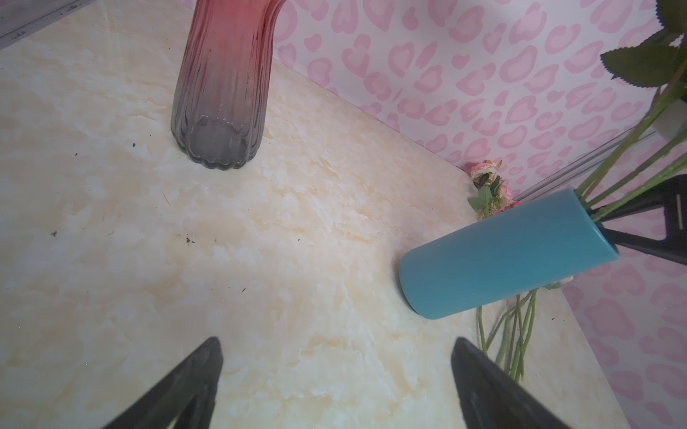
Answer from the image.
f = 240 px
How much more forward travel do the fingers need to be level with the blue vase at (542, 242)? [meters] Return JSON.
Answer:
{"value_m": 0.13}
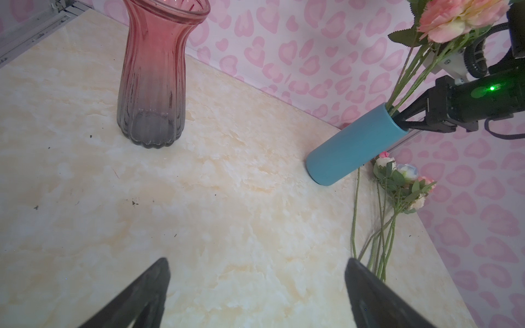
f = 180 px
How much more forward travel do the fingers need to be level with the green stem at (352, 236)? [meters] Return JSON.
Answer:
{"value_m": 0.26}
